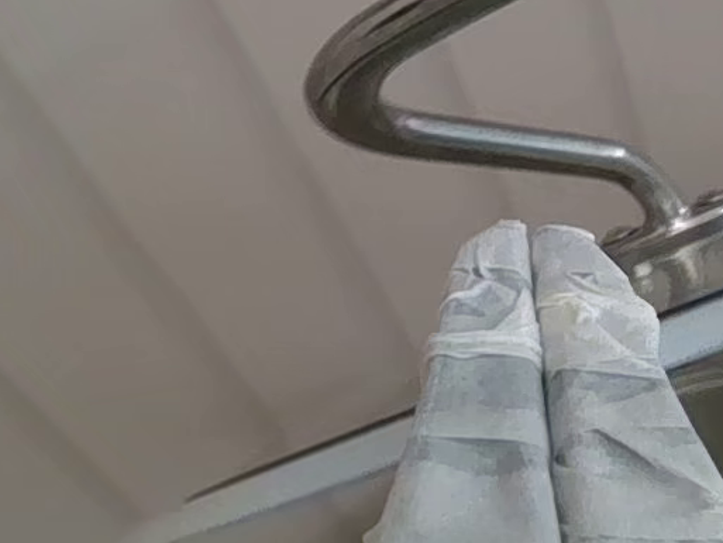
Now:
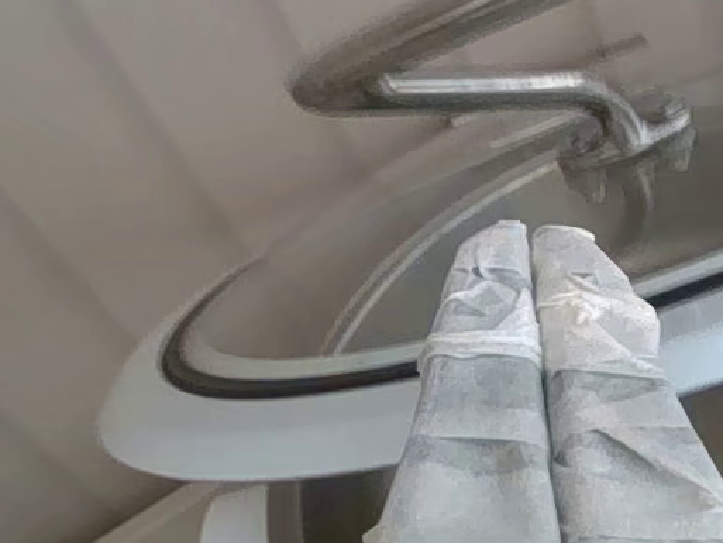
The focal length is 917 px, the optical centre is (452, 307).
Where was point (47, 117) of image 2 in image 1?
[105, 339]
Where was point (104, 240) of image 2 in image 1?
[158, 447]
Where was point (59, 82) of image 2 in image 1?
[119, 305]
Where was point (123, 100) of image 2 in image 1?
[181, 316]
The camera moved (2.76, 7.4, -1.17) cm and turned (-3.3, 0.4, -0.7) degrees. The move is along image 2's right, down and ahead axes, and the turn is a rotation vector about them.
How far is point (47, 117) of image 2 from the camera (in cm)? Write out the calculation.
In image 1: (105, 339)
Lens distortion: small
Without the rotation = (105, 339) rotated by (3.3, -0.4, 0.7) degrees = (98, 282)
Disparity in y = 282 - 117 = 165 px
Pixels from centre = 282 - 307 = -25 px
Depth = (focal length * move down - pixels from centre * move ahead) / disparity = (917 * 7.4 - (-25) * (-1.17)) / 165 = (6785.8 - 29.25) / 165 = 6756.55 / 165 = 40.9 cm
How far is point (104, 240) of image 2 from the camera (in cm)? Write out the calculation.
In image 1: (158, 447)
Lens distortion: small
Without the rotation = (158, 447) rotated by (3.3, -0.4, 0.7) degrees = (152, 390)
Disparity in y = 390 - 240 = 150 px
Pixels from centre = 390 - 307 = 83 px
Depth = (focal length * move down - pixels from centre * move ahead) / disparity = (917 * 7.4 - 83 * (-1.17)) / 150 = (6785.8 - (-97.11)) / 150 = 6882.91 / 150 = 45.9 cm
